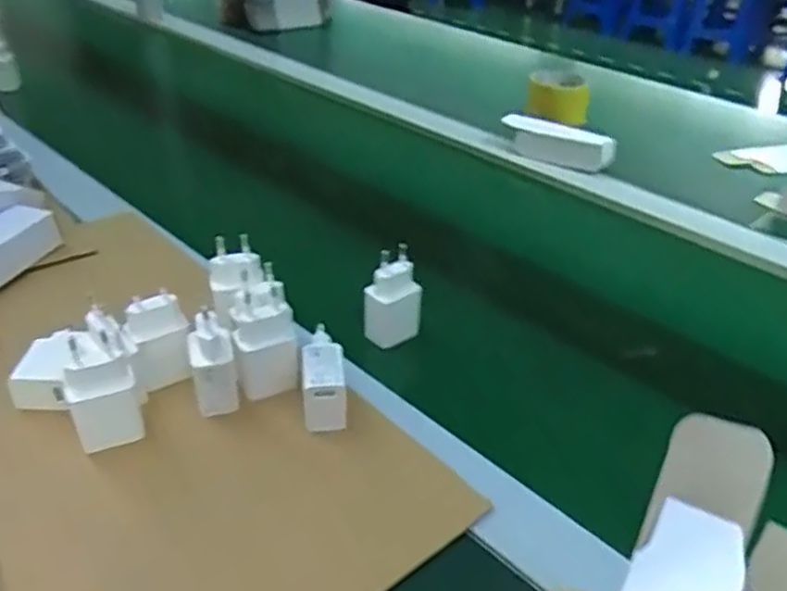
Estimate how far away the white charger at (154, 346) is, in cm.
49.2
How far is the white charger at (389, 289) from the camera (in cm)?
56.5
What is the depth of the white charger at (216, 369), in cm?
48.0
